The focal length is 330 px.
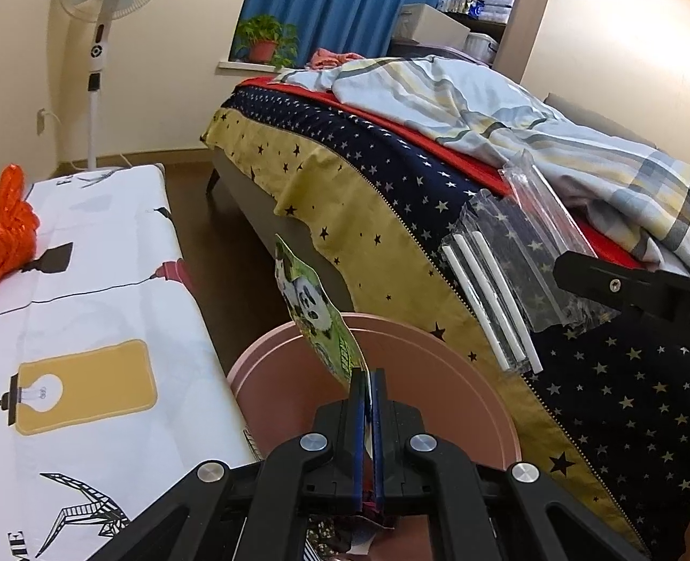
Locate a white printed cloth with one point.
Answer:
(75, 332)

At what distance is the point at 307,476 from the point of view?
6.8 cm

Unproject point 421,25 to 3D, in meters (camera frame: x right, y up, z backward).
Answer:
(0.497, 1.811, -1.772)

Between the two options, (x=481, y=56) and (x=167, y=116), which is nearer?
(x=167, y=116)

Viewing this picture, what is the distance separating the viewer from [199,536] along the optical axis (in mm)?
44

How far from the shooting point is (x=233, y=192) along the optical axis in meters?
0.873

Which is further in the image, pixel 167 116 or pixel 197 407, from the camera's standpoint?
pixel 167 116

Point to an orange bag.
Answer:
(0, 236)

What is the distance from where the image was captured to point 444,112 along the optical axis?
0.449 m

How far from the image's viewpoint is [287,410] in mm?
331

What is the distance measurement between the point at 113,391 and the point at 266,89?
2.520 feet

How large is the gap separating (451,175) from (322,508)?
1.045 ft

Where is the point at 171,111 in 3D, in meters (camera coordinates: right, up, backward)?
(-0.778, 0.750, -1.177)

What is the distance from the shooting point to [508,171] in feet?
0.541

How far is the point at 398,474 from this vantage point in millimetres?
68

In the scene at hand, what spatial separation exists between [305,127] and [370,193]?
8.69 inches

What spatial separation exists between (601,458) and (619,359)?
0.093 meters

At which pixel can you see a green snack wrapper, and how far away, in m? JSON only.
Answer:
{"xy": [316, 316], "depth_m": 0.144}

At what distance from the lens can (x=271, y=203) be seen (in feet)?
2.121

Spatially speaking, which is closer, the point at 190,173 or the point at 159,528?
the point at 159,528

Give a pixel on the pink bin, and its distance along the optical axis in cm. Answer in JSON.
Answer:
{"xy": [289, 375], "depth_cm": 30.7}
